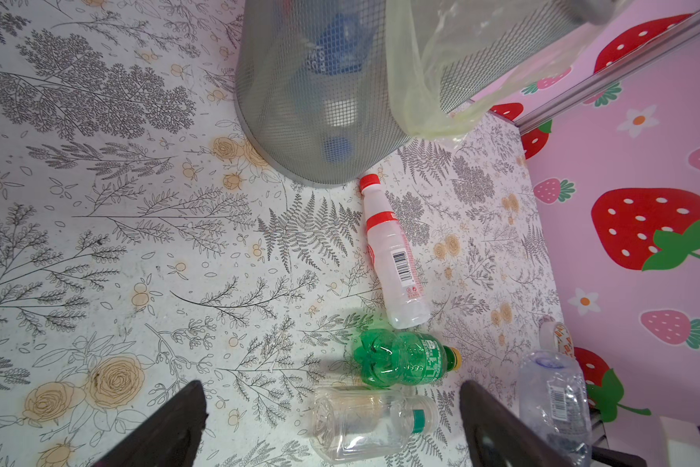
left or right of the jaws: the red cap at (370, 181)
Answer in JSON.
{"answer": "right"}
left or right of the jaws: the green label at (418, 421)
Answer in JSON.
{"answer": "right"}
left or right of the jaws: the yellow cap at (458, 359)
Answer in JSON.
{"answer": "right"}
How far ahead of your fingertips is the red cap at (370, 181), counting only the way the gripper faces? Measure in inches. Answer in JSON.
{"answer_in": 12.6}
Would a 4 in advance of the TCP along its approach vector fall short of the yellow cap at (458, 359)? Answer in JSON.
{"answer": true}
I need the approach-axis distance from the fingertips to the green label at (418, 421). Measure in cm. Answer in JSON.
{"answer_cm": 13.1}
